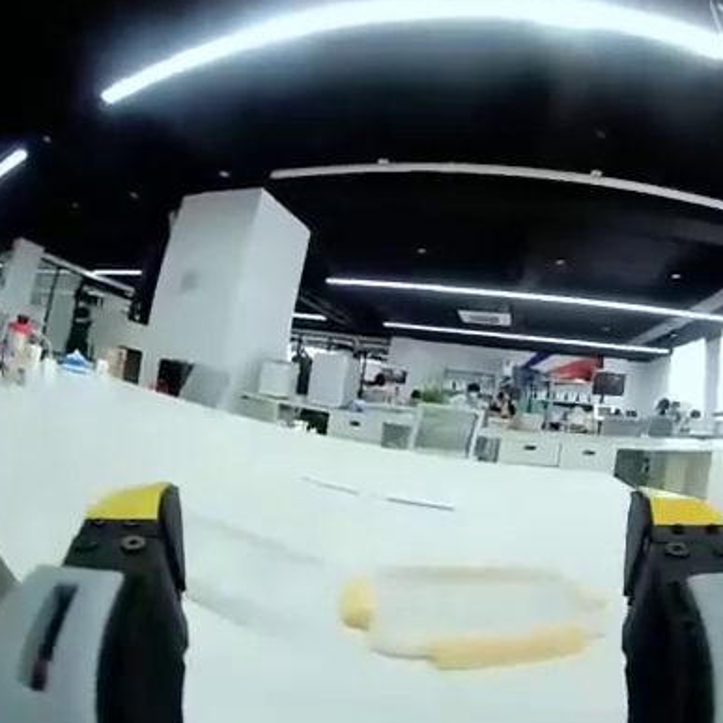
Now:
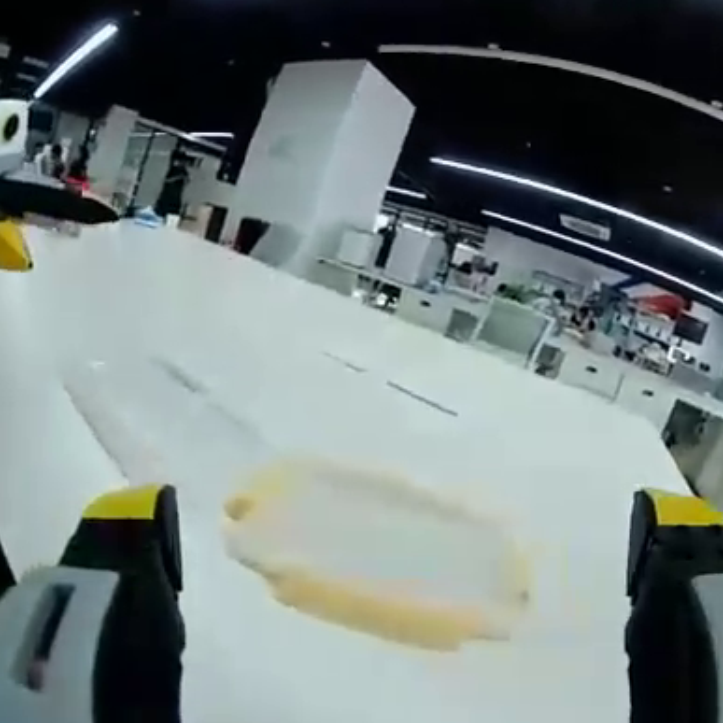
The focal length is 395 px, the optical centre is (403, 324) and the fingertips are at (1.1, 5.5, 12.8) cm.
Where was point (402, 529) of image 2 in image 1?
[487, 596]
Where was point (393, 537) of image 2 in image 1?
[485, 603]
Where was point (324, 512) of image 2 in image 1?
[421, 603]
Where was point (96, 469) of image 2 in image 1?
[205, 626]
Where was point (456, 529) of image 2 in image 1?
[526, 585]
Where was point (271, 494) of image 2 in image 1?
[373, 602]
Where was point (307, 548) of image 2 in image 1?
[432, 629]
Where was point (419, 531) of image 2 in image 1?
[500, 594]
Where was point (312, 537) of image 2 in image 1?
[429, 621]
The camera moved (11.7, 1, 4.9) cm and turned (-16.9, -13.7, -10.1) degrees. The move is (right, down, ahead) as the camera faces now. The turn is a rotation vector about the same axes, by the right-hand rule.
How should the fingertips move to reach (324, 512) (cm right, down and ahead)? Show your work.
In image 1: (421, 603)
Lens distortion: significant, but it mostly cancels in the depth
Corrected for the turn = (421, 603) rotated by (16.9, 13.7, 10.1) degrees = (474, 466)
Parallax in x = 474 - 324 = 150 px
Pixels from centre = 474 - 403 = 71 px
Depth = (focal length × move right - pixels from centre × move ahead) / parallax = (395 × 11.7 - 71 × 4.9) / 150 = (4621.5 - 347.9) / 150 = 4273.6 / 150 = 28.5 cm
Right of the camera ≈ -6.3 cm
Down from the camera ≈ 15.0 cm
From the fingertips = (right, down, depth) - fingertips = (-6.3, 15.0, 28.5) - (1.1, 5.5, 12.8) = (-7.4, 9.5, 15.7) cm
Between the fingers? no
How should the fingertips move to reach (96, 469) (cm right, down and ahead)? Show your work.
In image 1: (205, 626)
Lens distortion: too large to triangulate
Depth by eye ≈ 20.8 cm
Right of the camera ≈ -22.4 cm
Down from the camera ≈ 10.6 cm
From the fingertips = (right, down, depth) - fingertips = (-22.4, 10.6, 20.8) - (1.1, 5.5, 12.8) = (-23.5, 5.1, 8.0) cm
Between the fingers? no
